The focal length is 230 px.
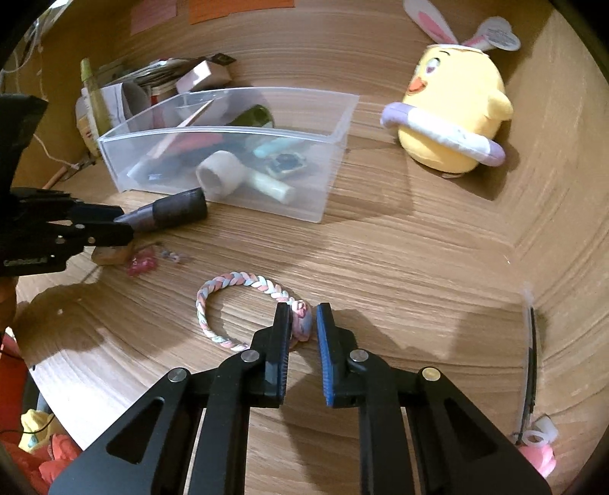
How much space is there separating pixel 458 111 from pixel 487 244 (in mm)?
134

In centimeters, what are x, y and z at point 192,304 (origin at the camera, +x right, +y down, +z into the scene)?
(-6.8, 3.3, 13.5)

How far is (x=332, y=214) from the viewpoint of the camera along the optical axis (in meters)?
0.191

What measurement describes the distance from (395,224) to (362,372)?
0.477 feet

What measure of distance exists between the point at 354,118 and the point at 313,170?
275mm

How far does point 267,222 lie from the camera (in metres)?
0.184

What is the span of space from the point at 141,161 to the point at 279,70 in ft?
0.921

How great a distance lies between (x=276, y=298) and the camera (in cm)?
13.8

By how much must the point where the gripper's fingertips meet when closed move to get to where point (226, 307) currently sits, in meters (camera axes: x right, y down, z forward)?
(-0.046, -0.003, 0.005)

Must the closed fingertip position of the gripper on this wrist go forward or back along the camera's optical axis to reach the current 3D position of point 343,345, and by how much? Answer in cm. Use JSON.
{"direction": "back", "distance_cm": 4.6}

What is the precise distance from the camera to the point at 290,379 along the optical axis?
4.25 inches

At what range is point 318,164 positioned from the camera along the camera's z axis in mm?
141

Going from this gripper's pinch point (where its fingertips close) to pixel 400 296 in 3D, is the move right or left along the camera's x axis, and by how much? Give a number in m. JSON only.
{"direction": "right", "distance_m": 0.064}

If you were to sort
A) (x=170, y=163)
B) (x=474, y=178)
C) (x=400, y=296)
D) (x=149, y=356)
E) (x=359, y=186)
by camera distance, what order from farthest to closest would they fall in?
1. (x=474, y=178)
2. (x=359, y=186)
3. (x=170, y=163)
4. (x=400, y=296)
5. (x=149, y=356)

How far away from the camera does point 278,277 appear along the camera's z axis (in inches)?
5.89

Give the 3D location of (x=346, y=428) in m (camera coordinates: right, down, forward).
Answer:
(0.023, 0.086, 0.090)

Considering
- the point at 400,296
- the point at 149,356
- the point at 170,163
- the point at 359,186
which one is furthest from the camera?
the point at 359,186

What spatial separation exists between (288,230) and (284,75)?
0.315 meters

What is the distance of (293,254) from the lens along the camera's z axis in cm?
16.3

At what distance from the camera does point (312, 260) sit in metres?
0.159

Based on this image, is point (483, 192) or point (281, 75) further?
point (281, 75)

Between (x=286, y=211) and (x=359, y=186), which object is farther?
(x=359, y=186)

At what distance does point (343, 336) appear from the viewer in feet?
0.294

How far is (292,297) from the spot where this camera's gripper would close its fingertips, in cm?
1.5

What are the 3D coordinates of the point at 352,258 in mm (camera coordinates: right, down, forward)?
(36, 4, 160)

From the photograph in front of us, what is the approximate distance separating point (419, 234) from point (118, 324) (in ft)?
0.787

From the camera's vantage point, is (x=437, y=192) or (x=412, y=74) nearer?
(x=437, y=192)
